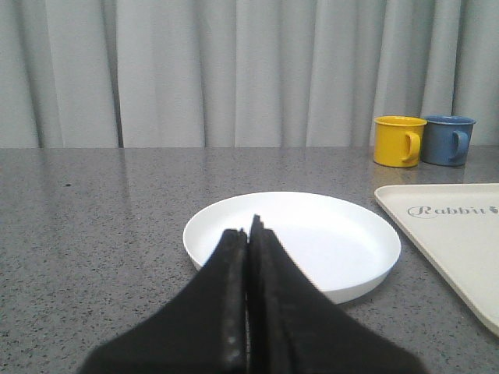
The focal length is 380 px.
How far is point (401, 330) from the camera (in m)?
0.245
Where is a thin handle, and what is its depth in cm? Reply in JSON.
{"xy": [415, 140], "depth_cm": 55.3}
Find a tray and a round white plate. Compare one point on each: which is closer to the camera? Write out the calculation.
Tray: pixel (449, 220), depth ≈ 39.7 cm
Round white plate: pixel (345, 248), depth ≈ 34.6 cm
Comparison: 34.6 < 39.7
Closer to the camera: round white plate
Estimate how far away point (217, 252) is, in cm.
10.5
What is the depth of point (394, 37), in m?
0.656
